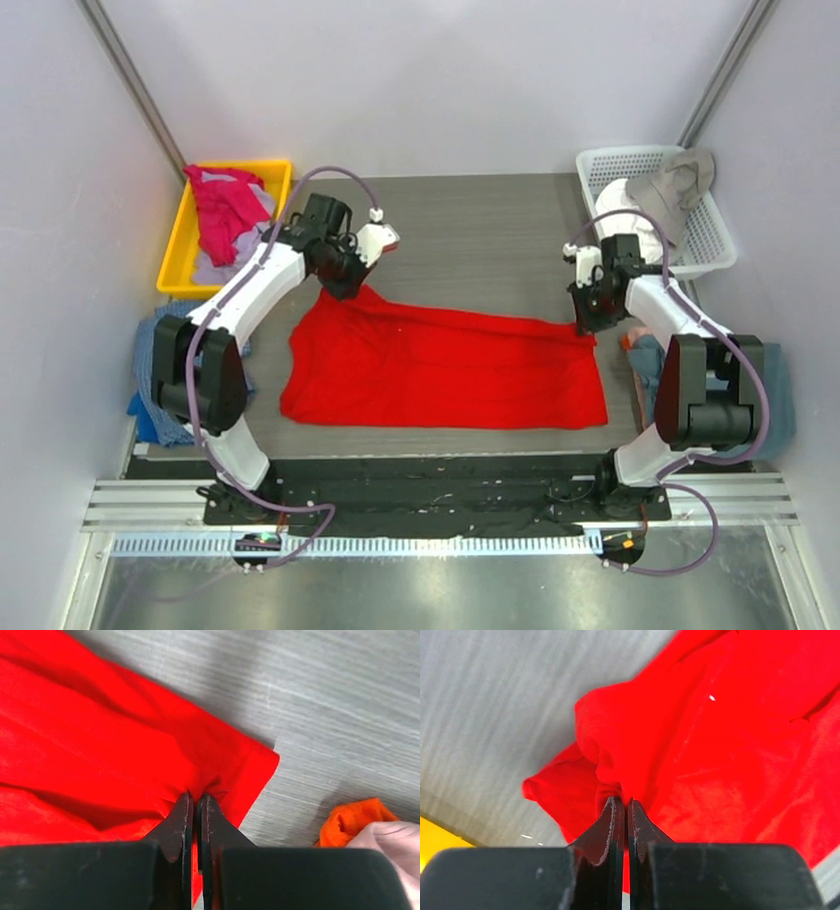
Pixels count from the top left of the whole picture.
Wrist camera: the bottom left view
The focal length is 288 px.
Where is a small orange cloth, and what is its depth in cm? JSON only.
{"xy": [351, 818], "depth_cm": 18.4}
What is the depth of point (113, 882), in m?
0.036
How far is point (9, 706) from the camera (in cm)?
16.0
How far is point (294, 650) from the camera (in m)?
0.153
